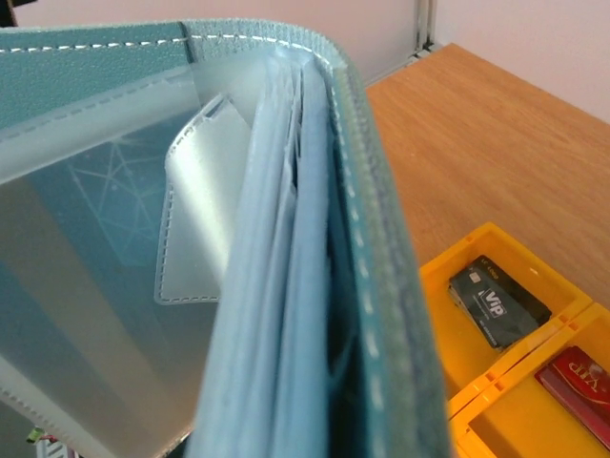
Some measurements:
Which side of the dark grey credit card near (505,310) would you tap to send it away from the middle of the picture, right or left?
Answer:
left
If this photo were mirrored horizontally, on which side of the red credit card near (573,377) would the gripper appear, left or right?
Answer:
right
